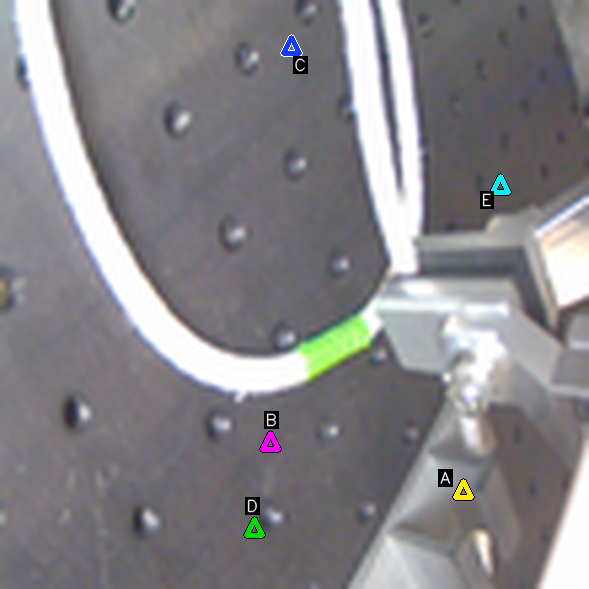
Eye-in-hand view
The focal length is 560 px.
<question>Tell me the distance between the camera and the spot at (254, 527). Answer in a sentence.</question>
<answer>It's about 13.5 cm away.</answer>
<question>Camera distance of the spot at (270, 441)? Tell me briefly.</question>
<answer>Looks like 13.9 cm.</answer>
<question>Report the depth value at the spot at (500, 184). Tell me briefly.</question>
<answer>Depth: 20.7 cm.</answer>
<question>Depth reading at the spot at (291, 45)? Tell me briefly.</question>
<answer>About 14.6 cm from the camera.</answer>
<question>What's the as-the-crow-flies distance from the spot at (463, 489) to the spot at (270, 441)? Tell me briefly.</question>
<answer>Around 6.4 cm, point to point.</answer>
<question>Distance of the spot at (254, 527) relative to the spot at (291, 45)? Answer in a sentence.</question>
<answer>It comes to 9.5 cm.</answer>
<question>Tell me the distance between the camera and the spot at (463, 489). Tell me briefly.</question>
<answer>16.1 cm from the camera.</answer>
